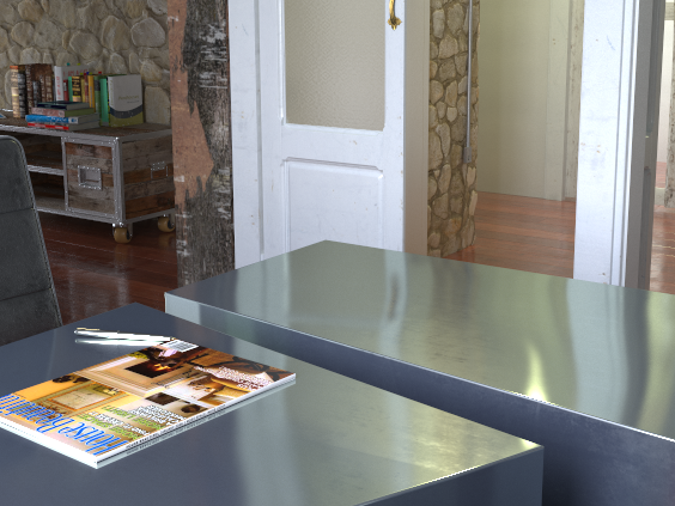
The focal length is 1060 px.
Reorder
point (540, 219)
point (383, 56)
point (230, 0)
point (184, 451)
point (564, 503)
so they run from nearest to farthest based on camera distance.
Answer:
point (184, 451)
point (564, 503)
point (383, 56)
point (230, 0)
point (540, 219)

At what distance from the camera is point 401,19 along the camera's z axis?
9.42 ft

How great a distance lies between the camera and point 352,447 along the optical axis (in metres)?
1.11

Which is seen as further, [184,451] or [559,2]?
[559,2]

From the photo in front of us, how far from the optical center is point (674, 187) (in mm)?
5425

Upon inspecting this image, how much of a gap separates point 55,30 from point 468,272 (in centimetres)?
424

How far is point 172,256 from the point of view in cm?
460

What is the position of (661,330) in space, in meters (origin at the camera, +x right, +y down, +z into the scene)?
(0.45, 0.11, 1.48)

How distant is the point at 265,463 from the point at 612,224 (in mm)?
1753

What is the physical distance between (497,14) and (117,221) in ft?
7.96

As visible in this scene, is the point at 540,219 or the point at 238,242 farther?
the point at 540,219

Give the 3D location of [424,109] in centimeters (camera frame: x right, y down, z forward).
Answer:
(35, -57, 421)

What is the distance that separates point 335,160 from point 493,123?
2.98m

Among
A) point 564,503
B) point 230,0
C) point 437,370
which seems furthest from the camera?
point 230,0

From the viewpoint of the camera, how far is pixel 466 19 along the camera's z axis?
4.46 m

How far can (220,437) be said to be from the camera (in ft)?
3.74

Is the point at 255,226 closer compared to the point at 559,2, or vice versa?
the point at 255,226

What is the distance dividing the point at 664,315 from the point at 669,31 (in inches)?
225

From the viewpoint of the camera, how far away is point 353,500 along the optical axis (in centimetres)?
100

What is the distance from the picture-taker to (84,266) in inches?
175

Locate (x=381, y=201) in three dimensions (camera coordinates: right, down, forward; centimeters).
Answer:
(13, -15, 305)

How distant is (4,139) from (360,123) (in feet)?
5.22

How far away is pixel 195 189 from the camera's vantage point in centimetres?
346
